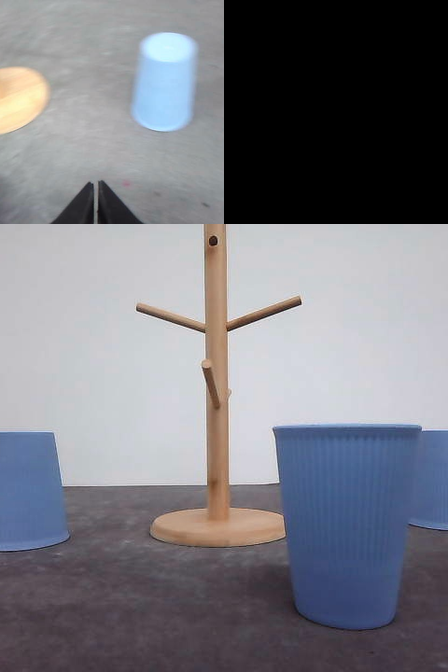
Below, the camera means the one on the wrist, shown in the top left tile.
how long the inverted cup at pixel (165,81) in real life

12.8 centimeters.

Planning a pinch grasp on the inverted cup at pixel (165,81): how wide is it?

7.5 centimeters.

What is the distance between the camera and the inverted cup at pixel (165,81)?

29.3 centimeters.

